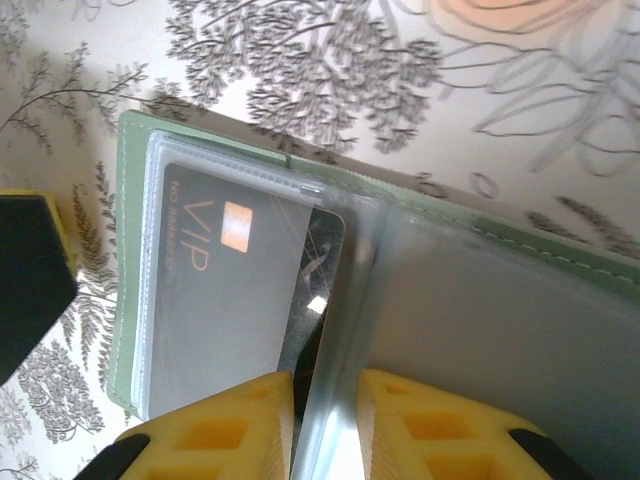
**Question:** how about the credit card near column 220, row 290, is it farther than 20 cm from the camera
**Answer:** no

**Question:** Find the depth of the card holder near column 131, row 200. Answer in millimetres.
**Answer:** Approximately 129 mm.

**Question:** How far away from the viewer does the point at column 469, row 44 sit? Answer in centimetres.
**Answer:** Maybe 7.3 cm.

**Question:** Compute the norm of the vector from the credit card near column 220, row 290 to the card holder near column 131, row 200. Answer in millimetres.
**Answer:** It comes to 48 mm.

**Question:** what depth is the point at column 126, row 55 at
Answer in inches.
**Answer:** Somewhere near 4.8 in.

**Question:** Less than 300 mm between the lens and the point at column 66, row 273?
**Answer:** yes

